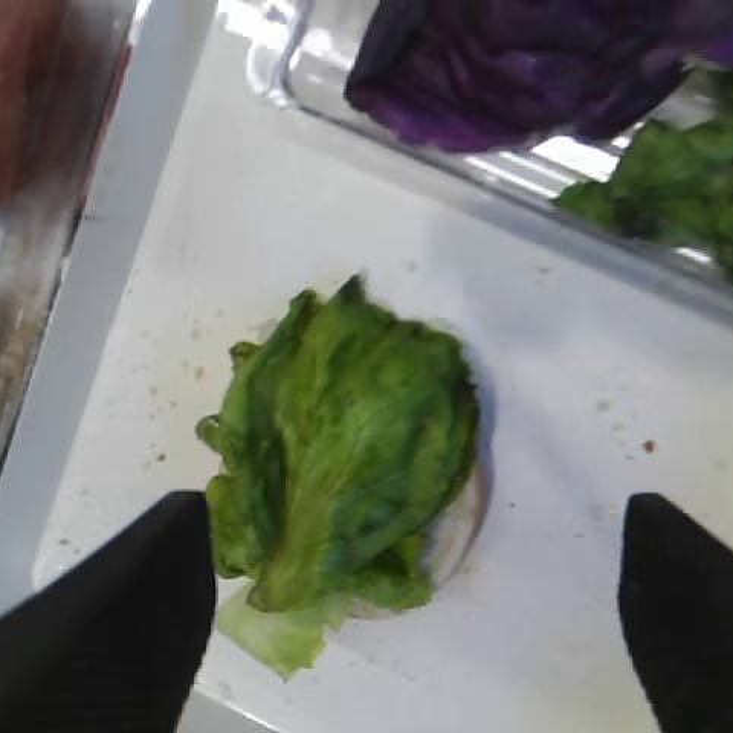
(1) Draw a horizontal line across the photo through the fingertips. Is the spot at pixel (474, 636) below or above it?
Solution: Below.
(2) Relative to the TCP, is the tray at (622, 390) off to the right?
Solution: Yes.
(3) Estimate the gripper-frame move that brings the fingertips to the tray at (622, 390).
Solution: Right 6.7 cm / down 2.8 cm / forward 11.9 cm.
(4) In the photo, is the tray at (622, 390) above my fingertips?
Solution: Yes.
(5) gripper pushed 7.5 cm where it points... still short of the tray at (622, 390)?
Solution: Yes.
